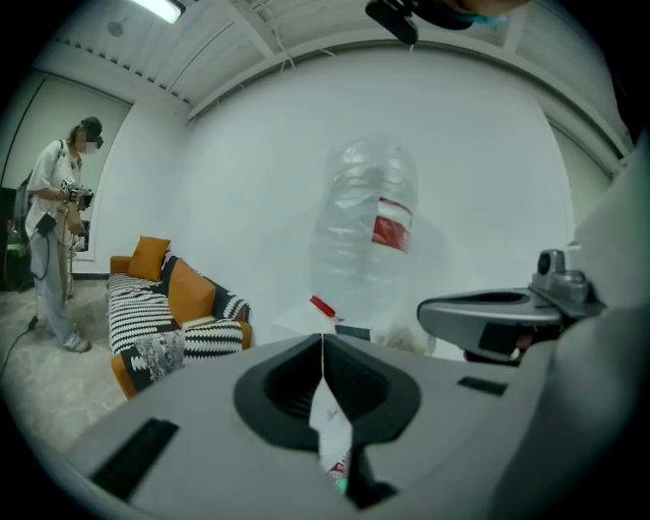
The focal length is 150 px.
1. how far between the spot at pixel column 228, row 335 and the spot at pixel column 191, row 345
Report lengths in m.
about 0.181 meters
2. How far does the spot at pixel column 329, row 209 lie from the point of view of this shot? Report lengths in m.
about 0.343 meters
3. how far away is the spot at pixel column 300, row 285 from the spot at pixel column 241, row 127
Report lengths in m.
about 1.451 meters
